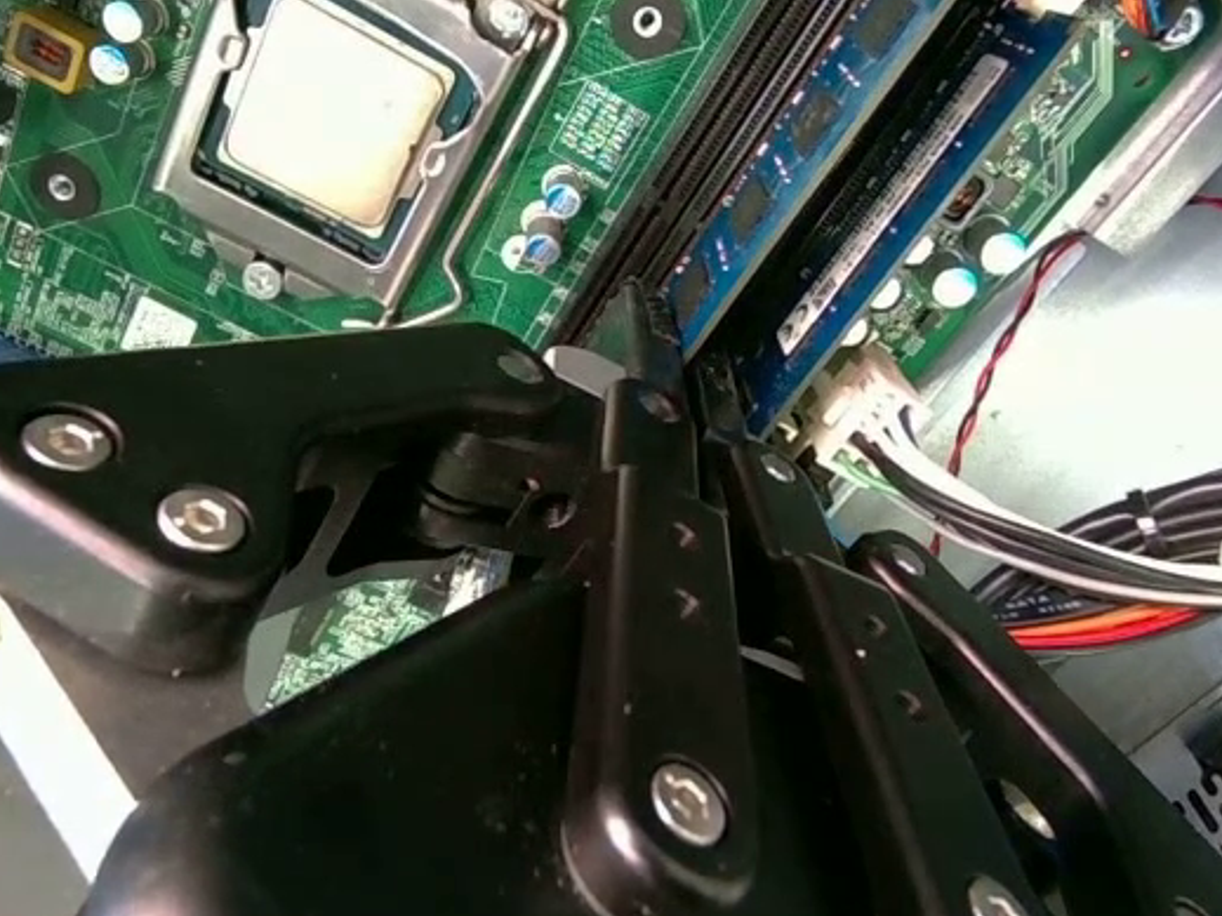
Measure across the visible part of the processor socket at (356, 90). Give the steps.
Physical size ≈ 5.1 cm
Edge pixels: (214, 12), (500, 170)
Apparent size = √((500 − 214)² + (170 − 12)²) = 327 px
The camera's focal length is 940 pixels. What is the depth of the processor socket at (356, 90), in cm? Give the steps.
Distance = focal length × physical size ÷ apparent size = 940 × 5.1 ÷ 327 = 14.7 cm
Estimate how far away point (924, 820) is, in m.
0.076
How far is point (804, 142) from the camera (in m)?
0.145
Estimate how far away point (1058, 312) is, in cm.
18.7
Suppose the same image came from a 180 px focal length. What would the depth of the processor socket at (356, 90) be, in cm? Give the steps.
Distance = focal length × physical size ÷ apparent size = 180 × 5.1 ÷ 327 = 2.8 cm
